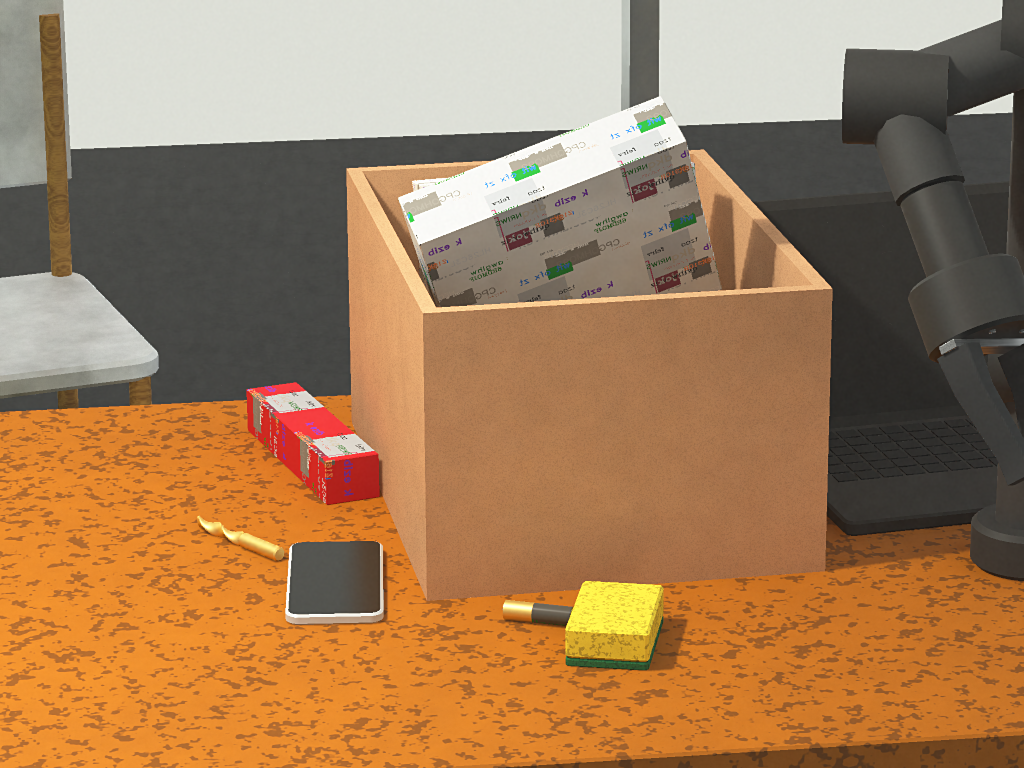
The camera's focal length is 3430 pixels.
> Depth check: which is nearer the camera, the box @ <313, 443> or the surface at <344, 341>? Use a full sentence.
Out of the box @ <313, 443> and the surface at <344, 341>, closest to the camera is the box @ <313, 443>.
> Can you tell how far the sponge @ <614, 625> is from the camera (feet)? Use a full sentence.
Along the camera's viewing axis, the sponge @ <614, 625> is 7.8 feet out.
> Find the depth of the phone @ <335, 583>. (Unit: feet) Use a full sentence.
By my estimate, the phone @ <335, 583> is 8.2 feet from the camera.
